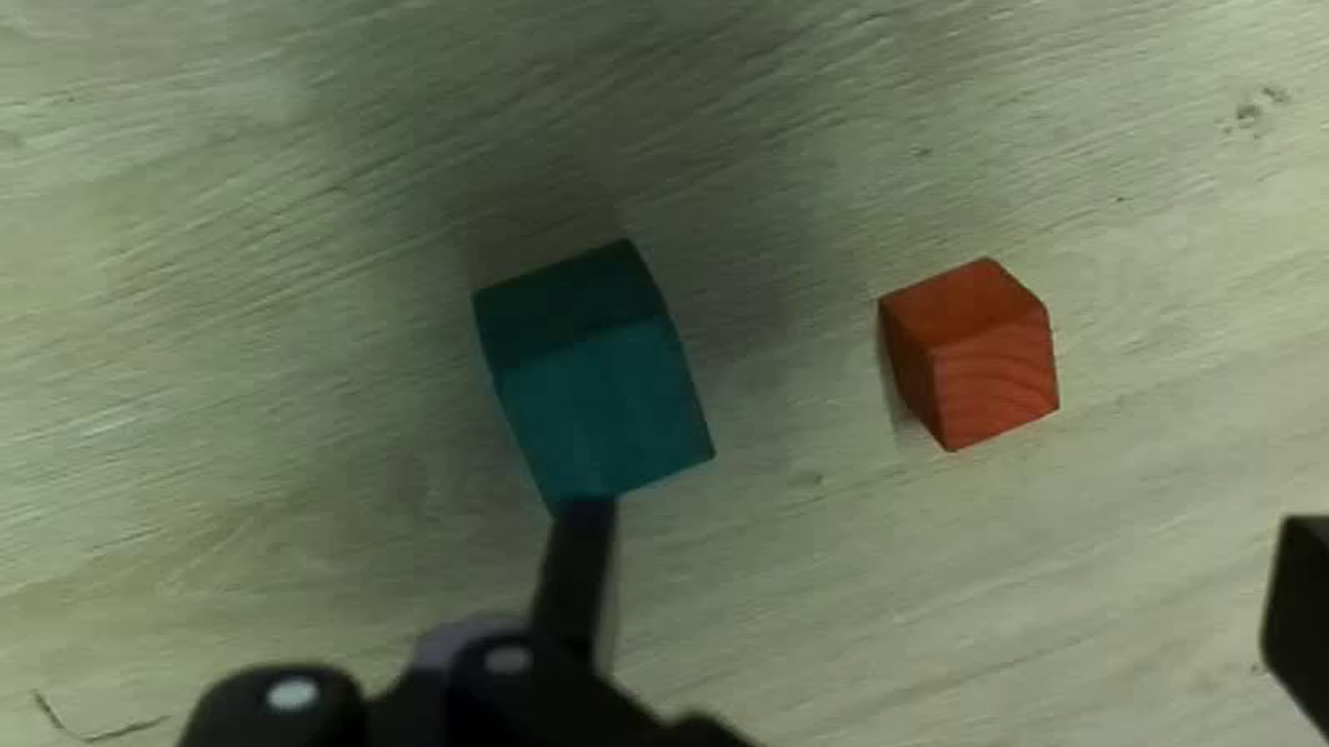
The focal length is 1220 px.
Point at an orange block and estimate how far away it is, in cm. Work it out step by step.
Location: (984, 360)
Endpoints: (939, 273), (1003, 433)
Span in pixels = sqrt((1003 - 939)^2 + (433 - 273)^2) = 172 px
Physical span: about 5.3 cm
Depth = focal length * physical span / span in pixels = 1220 * 5.3 / 172 = 37.6 cm
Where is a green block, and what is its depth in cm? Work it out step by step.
Location: (609, 392)
Endpoints: (550, 263), (633, 491)
Span in pixels = sqrt((633 - 550)^2 + (491 - 263)^2) = 243 px
Physical span: about 6.8 cm
Depth = focal length * physical span / span in pixels = 1220 * 6.8 / 243 = 34.1 cm
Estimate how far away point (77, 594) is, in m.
0.364
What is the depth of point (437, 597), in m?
0.398
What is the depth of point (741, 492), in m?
0.409
